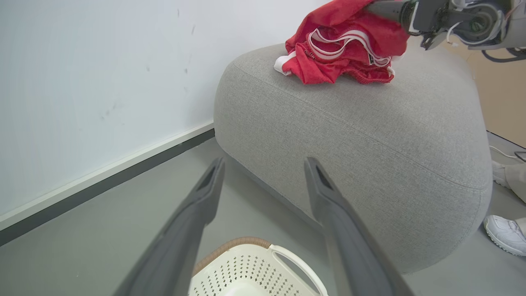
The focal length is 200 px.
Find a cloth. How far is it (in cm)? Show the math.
Position in the image: (347, 41)
Edges: (286, 41), (406, 41)
Span in pixels = 406 − 286 = 120 px
Real span ≈ 21.0 cm
Distance from the camera = focal length × real span ÷ span in pixels = 200 × 21.0 ÷ 120 = 35.0 cm
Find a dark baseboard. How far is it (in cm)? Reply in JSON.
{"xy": [59, 208], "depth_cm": 42.6}
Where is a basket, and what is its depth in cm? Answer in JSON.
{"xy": [243, 269], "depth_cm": 40.5}
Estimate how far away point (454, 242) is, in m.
0.29
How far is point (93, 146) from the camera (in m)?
0.43
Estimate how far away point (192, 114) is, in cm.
61.3
